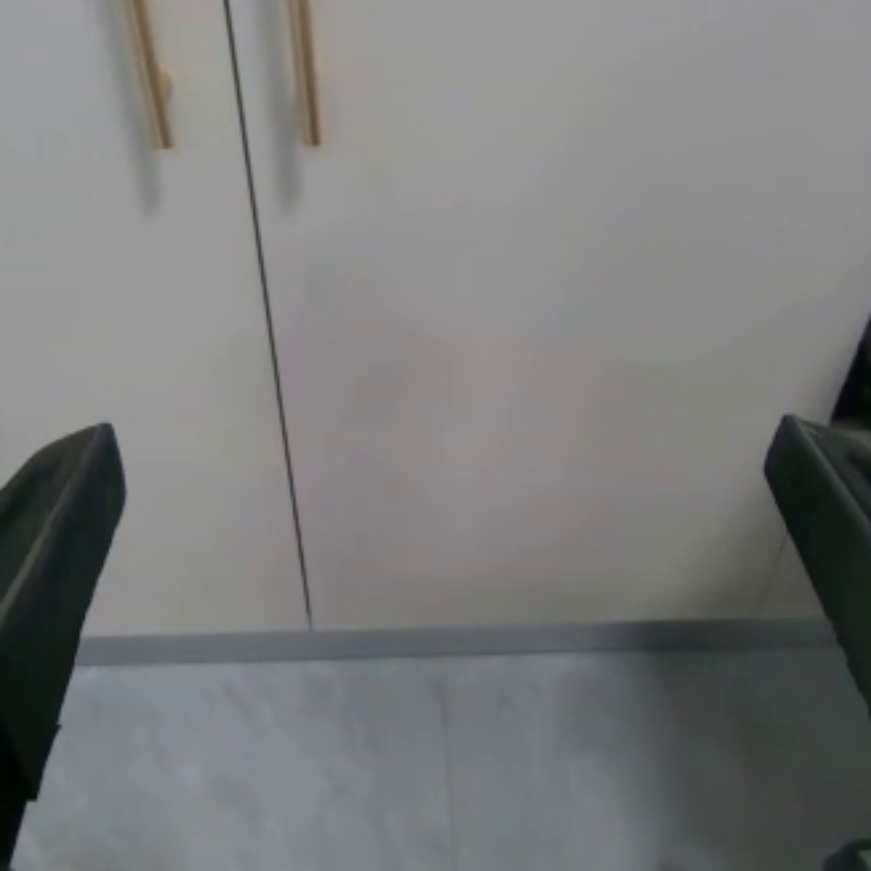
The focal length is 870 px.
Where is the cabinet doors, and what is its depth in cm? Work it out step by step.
Pixel: (603, 294)
Edges: (281, 314), (867, 314)
Span in the image = 867 − 281 = 586 px
Actual span ≈ 38.3 cm
Depth = focal length × actual span / span in the image = 870 × 38.3 / 586 = 56.9 cm
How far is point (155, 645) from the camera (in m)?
0.844
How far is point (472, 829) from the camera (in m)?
0.743
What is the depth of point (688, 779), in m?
0.771
